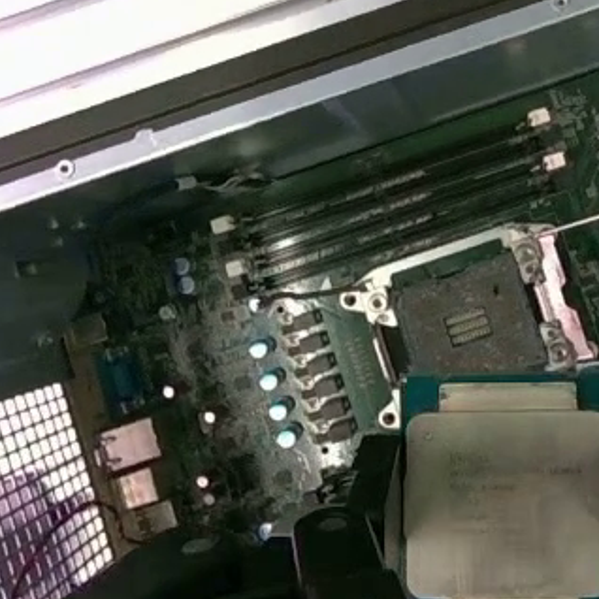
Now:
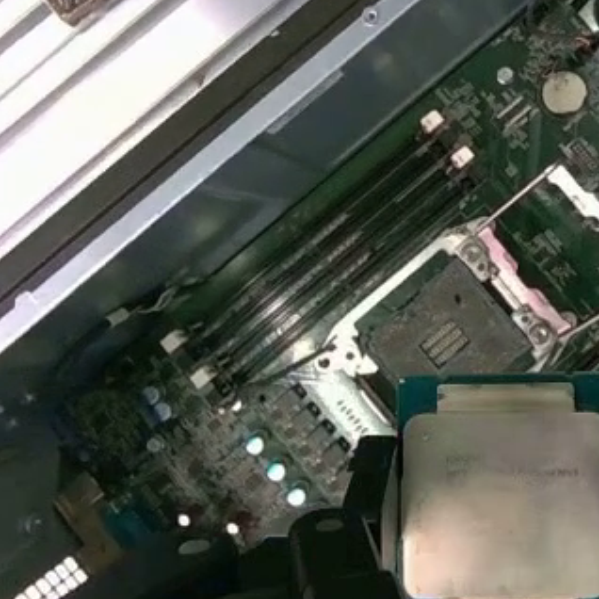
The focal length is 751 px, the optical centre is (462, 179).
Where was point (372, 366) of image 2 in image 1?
[393, 320]
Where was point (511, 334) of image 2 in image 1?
[532, 342]
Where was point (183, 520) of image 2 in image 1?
[167, 392]
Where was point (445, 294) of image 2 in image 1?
[486, 282]
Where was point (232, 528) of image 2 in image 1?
[209, 416]
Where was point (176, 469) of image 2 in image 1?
[177, 343]
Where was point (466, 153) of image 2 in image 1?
[559, 159]
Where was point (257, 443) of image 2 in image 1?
[260, 348]
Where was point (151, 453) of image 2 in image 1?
[161, 319]
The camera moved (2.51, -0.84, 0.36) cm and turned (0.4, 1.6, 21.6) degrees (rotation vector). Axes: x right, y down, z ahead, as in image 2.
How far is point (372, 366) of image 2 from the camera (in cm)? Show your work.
Same point in image 1: (393, 320)
Lens distortion: small
Corrected for the turn = (393, 320) rotated by (-0.4, -1.6, -21.6) degrees = (430, 345)
Shift in x = 430 - 372 = 58 px
Pixels from centre = 430 - 462 = -32 px
Depth = (focal length * move right - pixels from centre * move ahead) / shift = (751 * 2.51 - (-32) * 0.36) / 58 = (1885.01 - (-11.52)) / 58 = 1896.53 / 58 = 32.7 cm
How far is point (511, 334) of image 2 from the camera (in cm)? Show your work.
Same point in image 1: (532, 342)
Lens distortion: small
Corrected for the turn = (532, 342) rotated by (-0.4, -1.6, -21.6) degrees = (567, 314)
Shift in x = 567 - 511 = 56 px
Pixels from centre = 567 - 462 = 105 px
Depth = (focal length * move right - pixels from centre * move ahead) / shift = (751 * 2.51 - 105 * 0.36) / 56 = (1885.01 - 37.8) / 56 = 1847.21 / 56 = 33.0 cm
